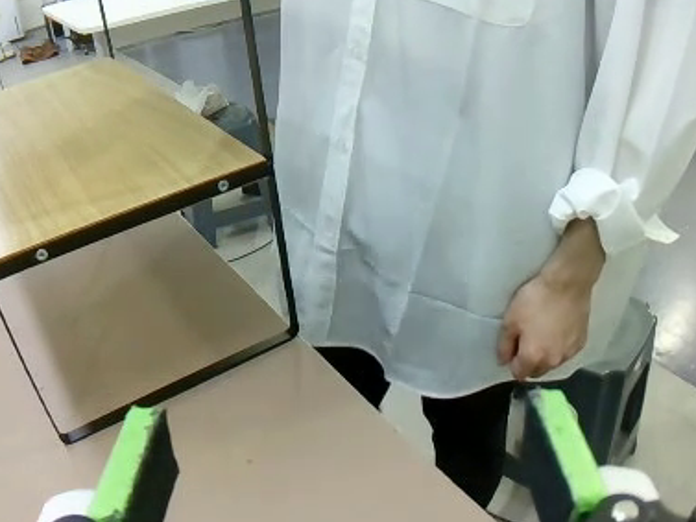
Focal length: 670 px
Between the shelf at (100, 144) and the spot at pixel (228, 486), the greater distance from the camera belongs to the shelf at (100, 144).
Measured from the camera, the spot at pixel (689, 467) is 131.7 centimeters away.
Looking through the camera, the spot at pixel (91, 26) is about 166.5 centimeters away.
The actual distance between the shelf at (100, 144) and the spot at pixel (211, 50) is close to 217.7 centimeters.
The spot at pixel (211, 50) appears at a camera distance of 251.8 centimeters.
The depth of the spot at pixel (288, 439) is 45.4 centimeters.
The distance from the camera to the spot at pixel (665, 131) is 42.7 centimeters.
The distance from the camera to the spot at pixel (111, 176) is 44.9 centimeters.
